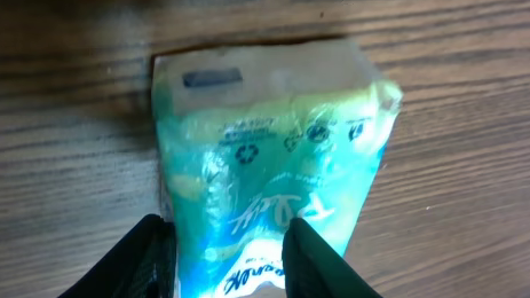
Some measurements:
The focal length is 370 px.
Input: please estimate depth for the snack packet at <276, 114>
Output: Approximately 0.075 m.
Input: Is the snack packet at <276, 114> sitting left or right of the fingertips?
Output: Right.
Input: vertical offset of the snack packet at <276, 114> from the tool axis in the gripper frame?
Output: Jog 0.037 m up.
